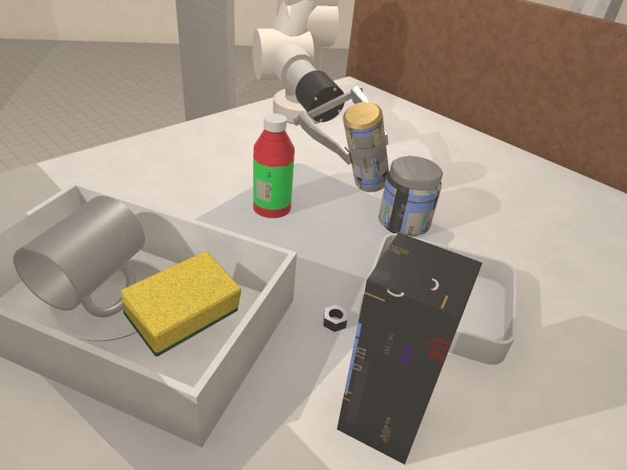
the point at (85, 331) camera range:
20.0in.
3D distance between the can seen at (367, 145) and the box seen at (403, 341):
14.4in.
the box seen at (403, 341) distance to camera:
13.9in.
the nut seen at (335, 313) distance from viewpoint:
22.1in.
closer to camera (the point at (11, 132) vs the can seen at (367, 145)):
The can seen at (367, 145).
